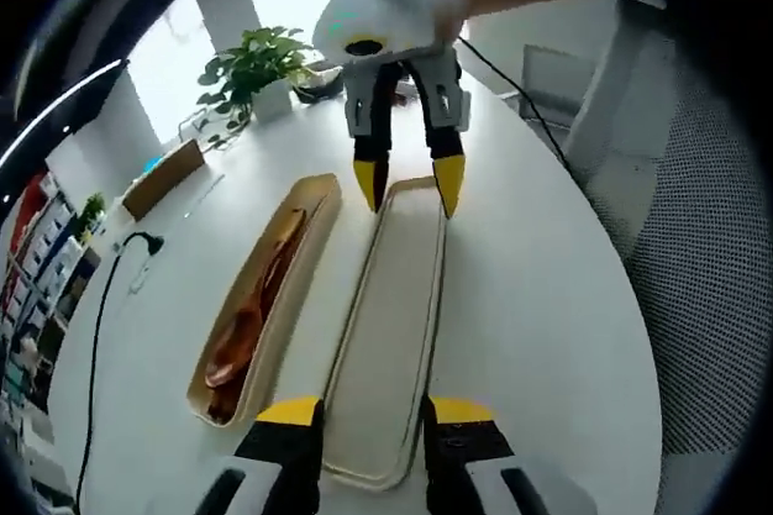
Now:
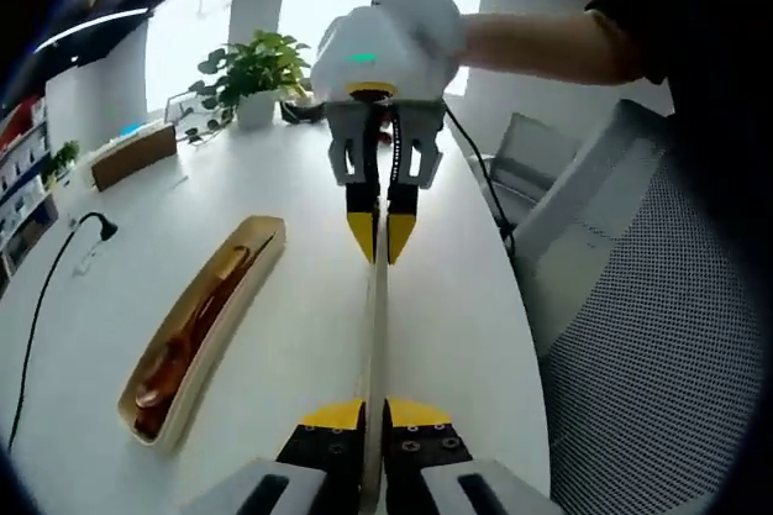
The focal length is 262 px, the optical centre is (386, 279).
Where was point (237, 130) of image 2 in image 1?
[258, 124]
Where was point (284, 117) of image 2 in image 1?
[302, 100]
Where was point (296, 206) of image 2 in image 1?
[342, 165]
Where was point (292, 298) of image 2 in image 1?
[360, 243]
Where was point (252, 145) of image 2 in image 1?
[277, 131]
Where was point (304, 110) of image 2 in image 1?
[320, 89]
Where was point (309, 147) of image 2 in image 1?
[335, 118]
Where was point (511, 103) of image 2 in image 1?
[521, 36]
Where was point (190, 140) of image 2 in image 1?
[215, 146]
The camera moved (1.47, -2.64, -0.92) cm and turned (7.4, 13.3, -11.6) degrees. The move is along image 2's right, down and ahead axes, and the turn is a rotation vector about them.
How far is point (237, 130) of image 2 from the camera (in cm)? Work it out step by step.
Same point in image 1: (258, 124)
Lens distortion: too large to triangulate
Estimated depth: about 68.9 cm
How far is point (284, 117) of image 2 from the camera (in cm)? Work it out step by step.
Same point in image 1: (302, 100)
Lens distortion: too large to triangulate
Estimated depth: about 70.7 cm
